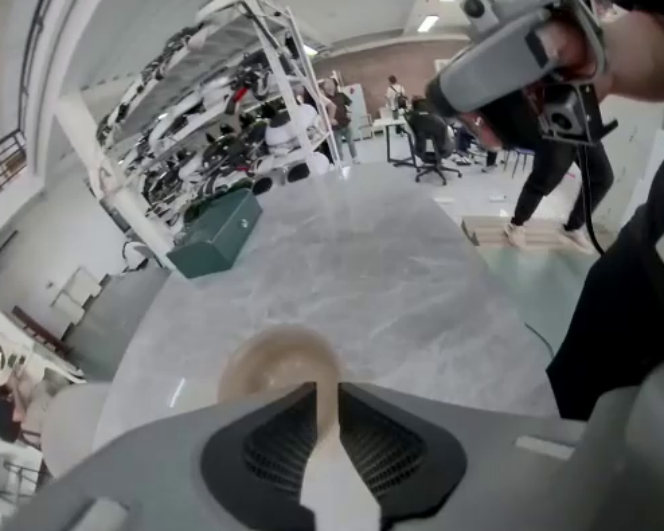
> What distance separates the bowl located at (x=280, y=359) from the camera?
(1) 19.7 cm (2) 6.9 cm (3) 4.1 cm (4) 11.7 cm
(1) 19.7 cm
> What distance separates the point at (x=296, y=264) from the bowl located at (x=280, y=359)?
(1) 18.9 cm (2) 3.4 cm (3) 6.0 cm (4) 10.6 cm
(1) 18.9 cm
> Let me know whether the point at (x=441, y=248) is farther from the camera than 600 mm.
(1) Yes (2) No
(2) No
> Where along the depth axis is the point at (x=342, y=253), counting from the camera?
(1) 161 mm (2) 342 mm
(2) 342 mm
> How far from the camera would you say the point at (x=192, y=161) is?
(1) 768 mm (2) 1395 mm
(2) 1395 mm
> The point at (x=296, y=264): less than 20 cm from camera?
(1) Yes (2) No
(2) No
